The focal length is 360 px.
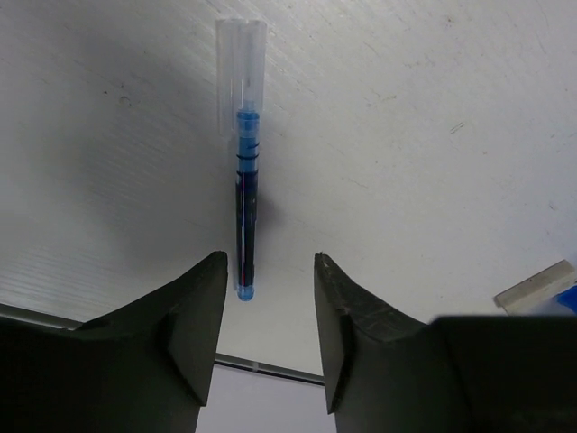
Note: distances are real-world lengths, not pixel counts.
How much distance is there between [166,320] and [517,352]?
0.068m

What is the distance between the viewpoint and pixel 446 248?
21.8cm

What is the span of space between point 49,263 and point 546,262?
0.313 meters

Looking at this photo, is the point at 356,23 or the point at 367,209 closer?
the point at 356,23

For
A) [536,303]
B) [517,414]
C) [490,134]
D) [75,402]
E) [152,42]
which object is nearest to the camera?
[517,414]

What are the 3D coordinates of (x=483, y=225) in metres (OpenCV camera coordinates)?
(0.121, 0.004, 0.211)

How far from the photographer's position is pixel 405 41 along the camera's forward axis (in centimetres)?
13.4

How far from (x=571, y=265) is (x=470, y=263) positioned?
0.267 feet

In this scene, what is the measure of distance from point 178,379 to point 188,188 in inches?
3.52

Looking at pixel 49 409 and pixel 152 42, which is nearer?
pixel 49 409

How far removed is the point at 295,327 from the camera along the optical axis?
242 millimetres

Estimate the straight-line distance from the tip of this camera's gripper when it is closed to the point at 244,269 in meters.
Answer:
0.042

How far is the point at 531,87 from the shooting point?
15.7 centimetres

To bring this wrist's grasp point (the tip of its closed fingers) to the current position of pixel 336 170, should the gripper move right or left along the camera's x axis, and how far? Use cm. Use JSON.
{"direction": "right", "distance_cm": 3.1}

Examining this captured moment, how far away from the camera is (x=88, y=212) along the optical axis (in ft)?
0.510

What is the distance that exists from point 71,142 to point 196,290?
82 mm

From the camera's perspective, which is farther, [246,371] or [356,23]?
[246,371]

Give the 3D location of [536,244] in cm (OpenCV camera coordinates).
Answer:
(17.0, 1.6, 23.3)

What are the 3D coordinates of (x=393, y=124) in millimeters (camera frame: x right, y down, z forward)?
(49, -42, 156)

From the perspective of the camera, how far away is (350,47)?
13.1cm

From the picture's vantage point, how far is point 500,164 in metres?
0.182

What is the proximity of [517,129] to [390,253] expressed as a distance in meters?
0.091

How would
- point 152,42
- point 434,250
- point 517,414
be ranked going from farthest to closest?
point 434,250, point 152,42, point 517,414

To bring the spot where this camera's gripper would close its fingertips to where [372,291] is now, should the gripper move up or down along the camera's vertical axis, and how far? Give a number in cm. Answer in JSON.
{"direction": "down", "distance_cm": 3.1}

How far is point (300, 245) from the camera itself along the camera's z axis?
193mm

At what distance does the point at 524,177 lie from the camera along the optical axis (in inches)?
7.54

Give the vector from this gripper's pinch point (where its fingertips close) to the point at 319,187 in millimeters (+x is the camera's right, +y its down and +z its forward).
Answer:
(24, -32, 21)
